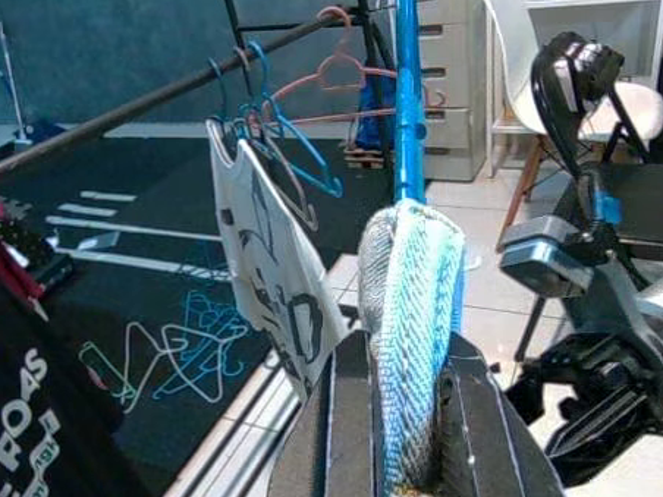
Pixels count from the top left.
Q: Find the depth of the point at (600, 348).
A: 31.8 centimeters
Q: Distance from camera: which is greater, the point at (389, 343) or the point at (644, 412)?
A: The point at (644, 412)
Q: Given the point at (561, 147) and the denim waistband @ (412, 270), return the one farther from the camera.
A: The point at (561, 147)
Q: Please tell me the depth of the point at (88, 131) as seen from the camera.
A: 53.0 centimeters
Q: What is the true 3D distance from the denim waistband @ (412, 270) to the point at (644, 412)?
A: 27.6 centimeters
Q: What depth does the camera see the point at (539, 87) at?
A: 121.7 centimeters
